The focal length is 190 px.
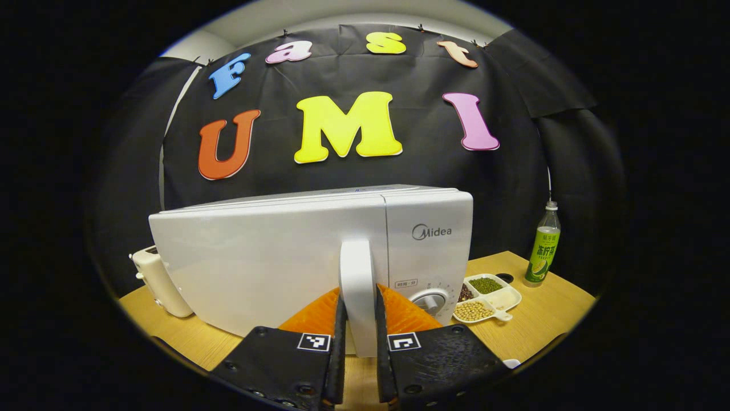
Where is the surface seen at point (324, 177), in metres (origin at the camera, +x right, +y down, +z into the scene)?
(-0.112, -0.106, 0.531)

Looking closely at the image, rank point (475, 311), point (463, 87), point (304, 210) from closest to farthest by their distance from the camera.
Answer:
point (304, 210) → point (475, 311) → point (463, 87)

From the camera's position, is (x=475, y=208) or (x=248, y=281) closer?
(x=248, y=281)

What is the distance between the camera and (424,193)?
0.12m

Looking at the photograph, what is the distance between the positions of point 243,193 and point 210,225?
1.600ft

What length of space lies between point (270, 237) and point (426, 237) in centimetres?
11.4

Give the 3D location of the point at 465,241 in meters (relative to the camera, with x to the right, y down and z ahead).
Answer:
(0.082, 0.030, 0.126)

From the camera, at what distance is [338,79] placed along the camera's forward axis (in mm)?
506

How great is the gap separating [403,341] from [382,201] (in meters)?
0.10

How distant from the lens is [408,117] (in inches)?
20.24

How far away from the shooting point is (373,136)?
52.2cm

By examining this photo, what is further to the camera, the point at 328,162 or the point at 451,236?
the point at 328,162

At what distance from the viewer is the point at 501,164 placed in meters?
0.50

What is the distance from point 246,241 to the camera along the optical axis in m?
0.12

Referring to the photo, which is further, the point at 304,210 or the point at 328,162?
the point at 328,162

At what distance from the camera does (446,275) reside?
13.1 cm

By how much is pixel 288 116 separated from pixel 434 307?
672 mm

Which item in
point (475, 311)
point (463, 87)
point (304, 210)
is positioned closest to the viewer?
point (304, 210)

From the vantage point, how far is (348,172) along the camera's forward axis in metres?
0.53

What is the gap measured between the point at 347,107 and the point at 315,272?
0.59m

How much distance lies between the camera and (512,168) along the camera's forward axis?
1.617 ft

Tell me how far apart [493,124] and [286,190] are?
796mm

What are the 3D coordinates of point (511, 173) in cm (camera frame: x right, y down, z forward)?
(55.5, -14.8, 49.5)
